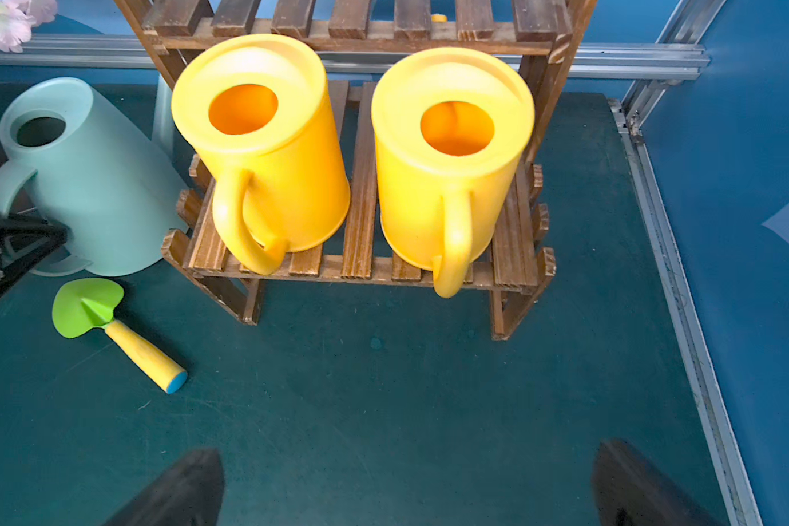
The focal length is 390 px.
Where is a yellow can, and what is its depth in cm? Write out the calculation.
Pixel: (249, 100)
Edges: (210, 171), (335, 123)
Span in pixels = sqrt((335 - 210)**2 + (171 - 123)**2) = 134 px
True span ~ 8.2 cm
Distance from the camera = focal length * true span / span in pixels = 390 * 8.2 / 134 = 23.9 cm
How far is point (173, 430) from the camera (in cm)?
40.3
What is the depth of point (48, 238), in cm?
37.0
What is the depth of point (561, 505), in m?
0.365
